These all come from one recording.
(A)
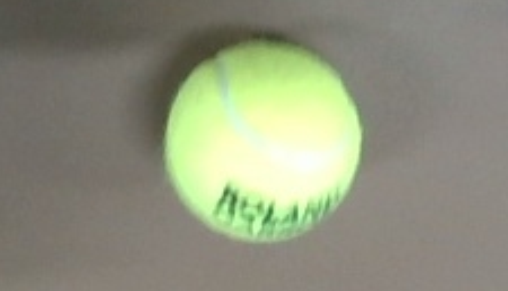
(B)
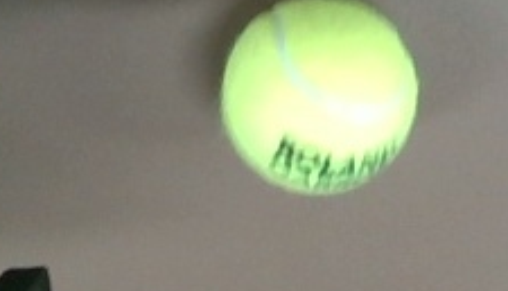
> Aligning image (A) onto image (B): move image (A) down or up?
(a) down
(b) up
b
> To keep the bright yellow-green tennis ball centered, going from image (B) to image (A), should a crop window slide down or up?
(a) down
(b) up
a
